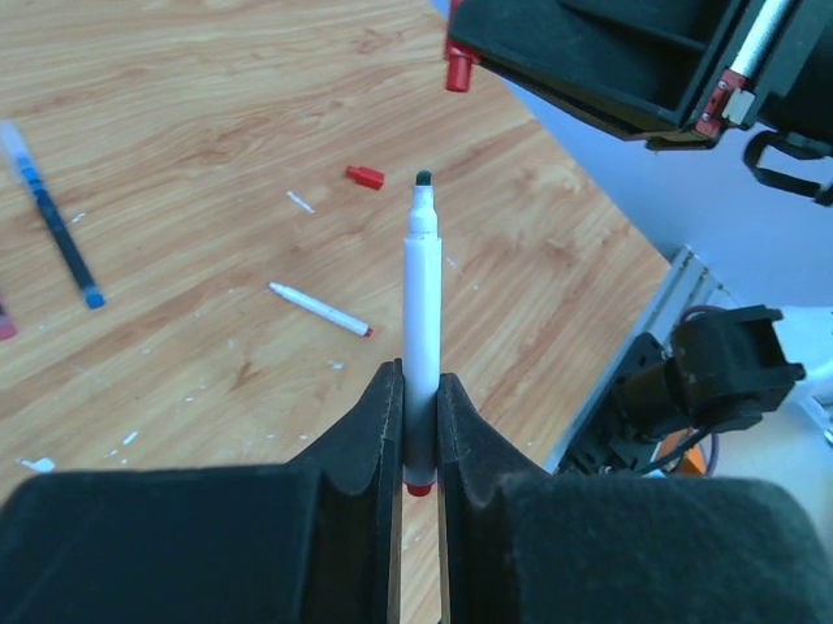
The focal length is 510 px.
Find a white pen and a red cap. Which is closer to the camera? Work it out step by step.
White pen: at (423, 246), depth ≈ 11.5 cm
Red cap: at (366, 176), depth ≈ 45.1 cm
Depths: 11.5 < 45.1
Answer: white pen
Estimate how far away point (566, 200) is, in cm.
60.5
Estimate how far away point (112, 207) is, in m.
0.343
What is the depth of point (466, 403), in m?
0.115
